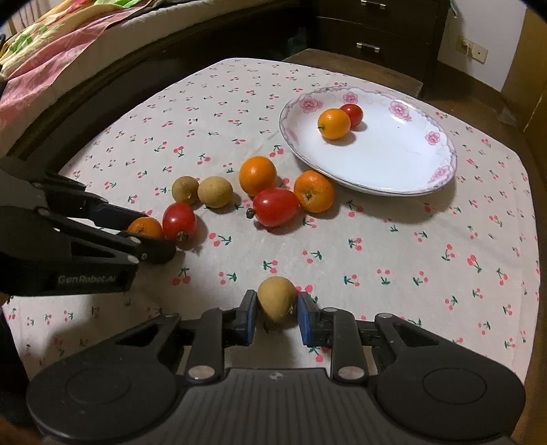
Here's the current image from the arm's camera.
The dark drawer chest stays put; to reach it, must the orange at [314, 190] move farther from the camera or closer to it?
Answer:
farther
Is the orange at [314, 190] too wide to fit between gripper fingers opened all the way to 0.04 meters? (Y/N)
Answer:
N
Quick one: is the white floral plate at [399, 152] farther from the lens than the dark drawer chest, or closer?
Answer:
closer
